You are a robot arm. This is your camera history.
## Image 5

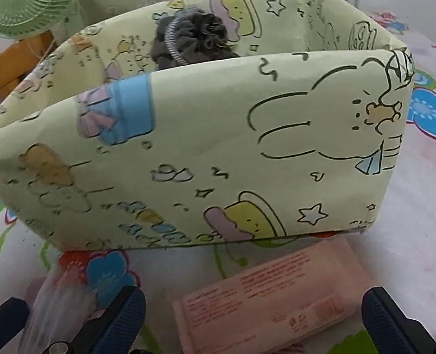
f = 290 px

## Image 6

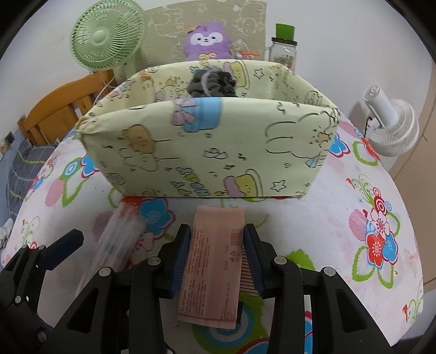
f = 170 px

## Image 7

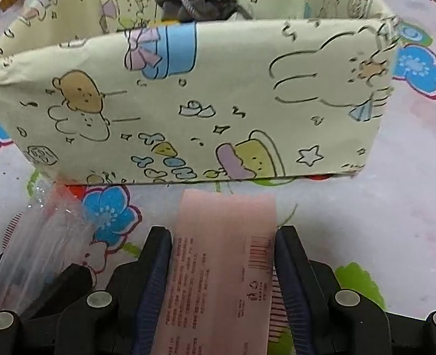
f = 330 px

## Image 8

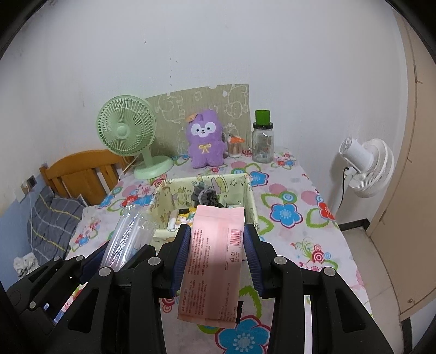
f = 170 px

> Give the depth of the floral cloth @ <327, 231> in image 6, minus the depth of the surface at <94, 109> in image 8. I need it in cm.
-46.3
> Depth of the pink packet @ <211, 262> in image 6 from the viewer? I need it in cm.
10.7
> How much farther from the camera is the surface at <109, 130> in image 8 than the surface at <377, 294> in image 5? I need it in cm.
35.2
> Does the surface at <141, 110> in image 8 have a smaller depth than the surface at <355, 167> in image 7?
no
